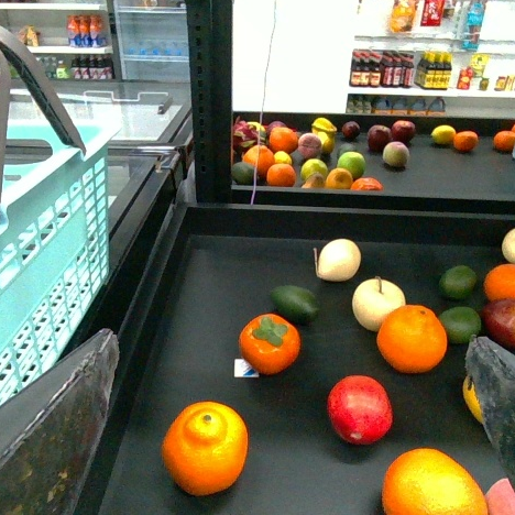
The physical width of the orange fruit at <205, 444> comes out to 9 centimetres.
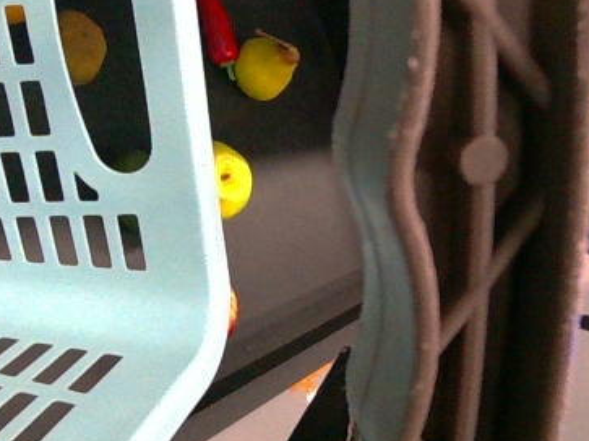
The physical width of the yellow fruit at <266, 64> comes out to 6 centimetres.
